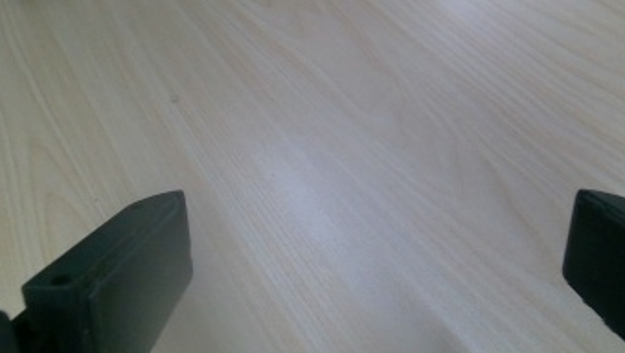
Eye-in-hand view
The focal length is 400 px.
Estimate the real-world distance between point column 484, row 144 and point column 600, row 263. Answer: 13.3 centimetres
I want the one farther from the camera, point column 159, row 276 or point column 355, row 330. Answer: Point column 355, row 330
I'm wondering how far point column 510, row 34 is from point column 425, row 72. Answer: 6.2 centimetres
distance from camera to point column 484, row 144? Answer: 20.0 centimetres
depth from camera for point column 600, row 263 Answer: 7.6 centimetres
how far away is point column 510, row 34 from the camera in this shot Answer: 23.7 centimetres
